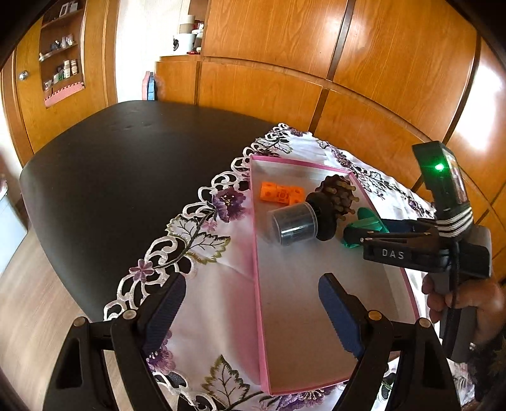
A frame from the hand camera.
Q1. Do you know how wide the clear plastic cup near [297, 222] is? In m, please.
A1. About 0.047 meters across.

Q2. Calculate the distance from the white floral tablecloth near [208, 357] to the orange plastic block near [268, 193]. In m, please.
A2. About 0.199 meters.

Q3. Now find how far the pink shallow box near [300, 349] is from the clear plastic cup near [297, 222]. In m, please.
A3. approx 0.124 meters

